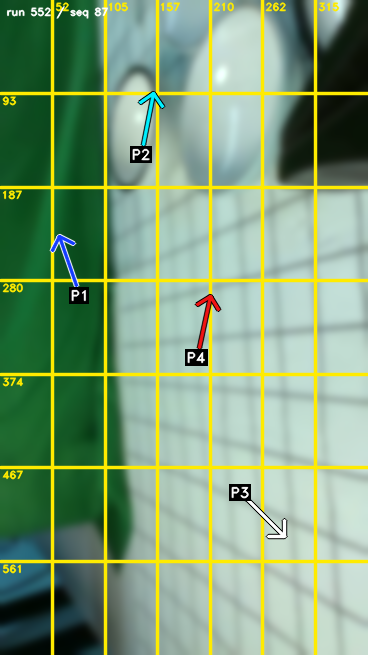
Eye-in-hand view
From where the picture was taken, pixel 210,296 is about 43 centimeters away.
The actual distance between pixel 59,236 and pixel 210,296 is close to 29 centimeters.
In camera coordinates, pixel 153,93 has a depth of 41 centimeters.
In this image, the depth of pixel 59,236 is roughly 62 centimeters.
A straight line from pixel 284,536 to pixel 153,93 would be 38 centimeters long.
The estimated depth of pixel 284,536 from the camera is 35 centimeters.
